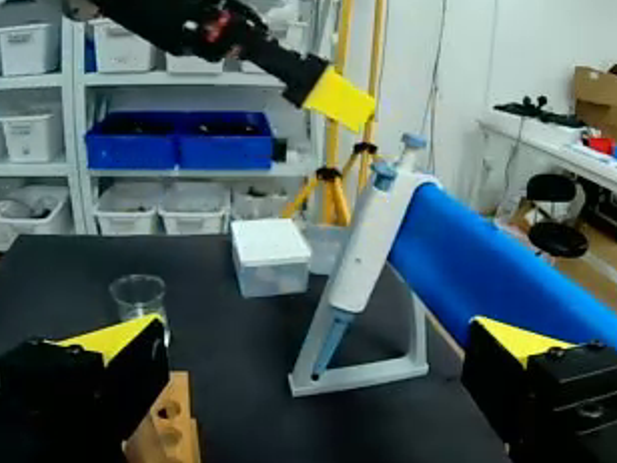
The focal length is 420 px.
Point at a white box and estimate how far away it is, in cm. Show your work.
Pixel: (267, 247)
Endpoints: (235, 260), (309, 254)
Size in the image = √((309 - 235)² + (260 - 254)²) = 74 px
Actual size ≈ 10.6 cm
Depth = focal length · actual size / size in the image = 420 · 10.6 / 74 = 60.2 cm
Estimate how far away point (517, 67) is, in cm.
273.6
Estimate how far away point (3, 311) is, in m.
0.46
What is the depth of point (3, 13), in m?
1.73
